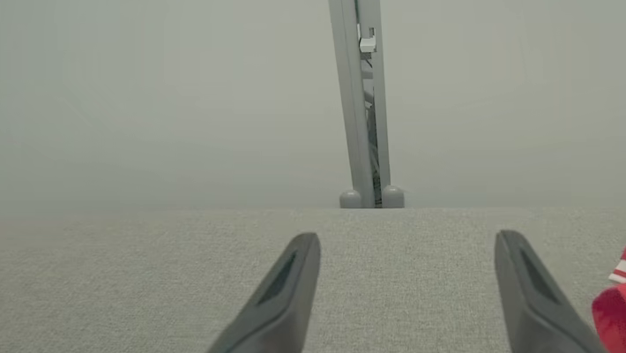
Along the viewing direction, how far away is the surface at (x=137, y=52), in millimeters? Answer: Maybe 760 millimeters.
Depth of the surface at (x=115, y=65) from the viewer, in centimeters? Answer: Looks like 77.8 centimeters.
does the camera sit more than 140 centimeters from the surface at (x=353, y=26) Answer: No.
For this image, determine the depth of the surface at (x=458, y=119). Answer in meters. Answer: Maybe 0.685 meters.
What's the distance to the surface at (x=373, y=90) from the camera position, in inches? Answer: 27.7 inches or so.
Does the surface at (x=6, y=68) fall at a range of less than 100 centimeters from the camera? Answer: Yes.
